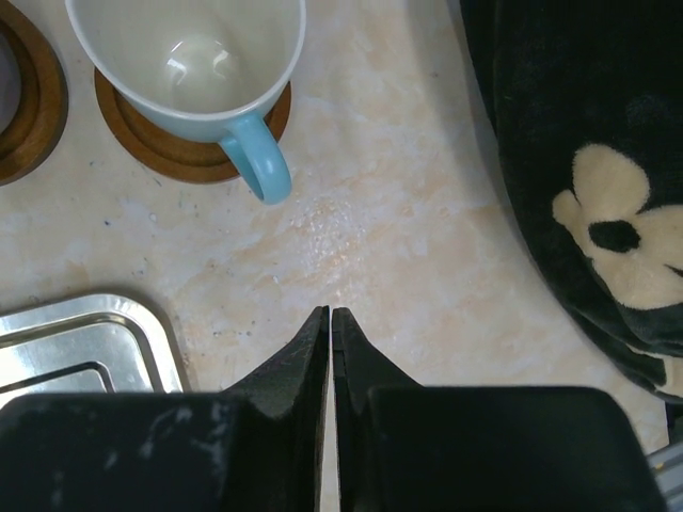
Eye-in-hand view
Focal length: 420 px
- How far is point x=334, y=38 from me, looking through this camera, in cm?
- 27.1cm
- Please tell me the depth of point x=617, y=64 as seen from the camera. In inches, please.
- 7.1in
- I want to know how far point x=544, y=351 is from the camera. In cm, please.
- 33.7cm
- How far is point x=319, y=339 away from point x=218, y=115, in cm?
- 9.6cm
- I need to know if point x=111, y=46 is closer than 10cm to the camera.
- No
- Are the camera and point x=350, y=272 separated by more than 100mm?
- Yes
